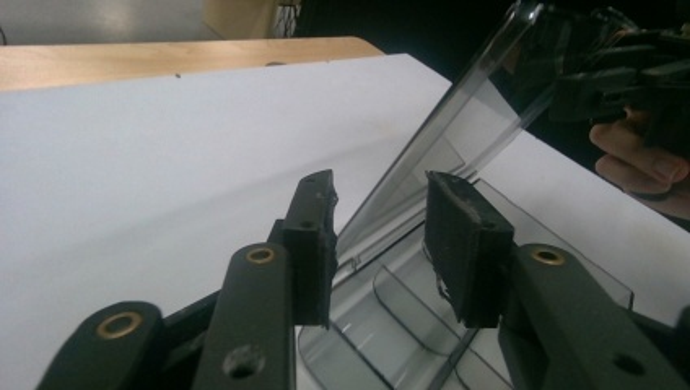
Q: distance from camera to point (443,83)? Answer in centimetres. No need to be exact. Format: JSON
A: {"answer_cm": 54}
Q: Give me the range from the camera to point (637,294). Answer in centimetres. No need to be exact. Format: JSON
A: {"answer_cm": 30}
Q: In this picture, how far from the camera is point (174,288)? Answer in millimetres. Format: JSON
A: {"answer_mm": 181}
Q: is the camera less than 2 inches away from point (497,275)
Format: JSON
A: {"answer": false}
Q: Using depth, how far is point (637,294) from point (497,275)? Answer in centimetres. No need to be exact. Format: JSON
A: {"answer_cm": 32}
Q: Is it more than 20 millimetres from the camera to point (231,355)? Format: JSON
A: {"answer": true}
